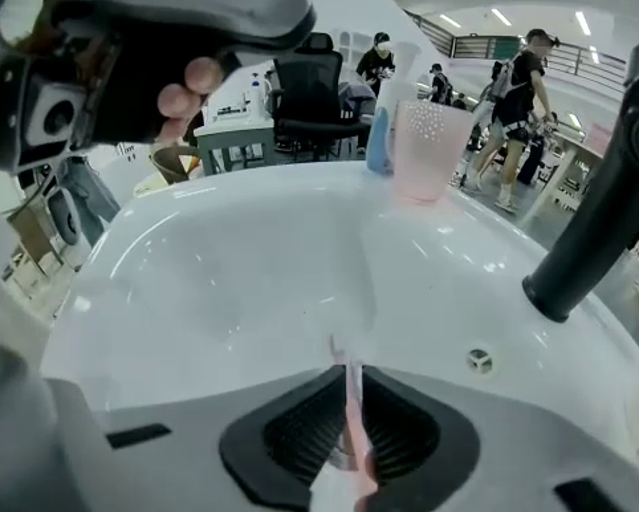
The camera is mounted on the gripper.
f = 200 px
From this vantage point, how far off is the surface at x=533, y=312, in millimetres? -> 87 millimetres
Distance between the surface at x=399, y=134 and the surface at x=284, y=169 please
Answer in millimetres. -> 151 millimetres
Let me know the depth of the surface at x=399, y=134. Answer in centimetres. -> 17.3 centimetres
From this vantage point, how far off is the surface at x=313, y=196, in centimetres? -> 20.4 centimetres
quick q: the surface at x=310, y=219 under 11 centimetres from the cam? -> no
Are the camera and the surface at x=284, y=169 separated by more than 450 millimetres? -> no
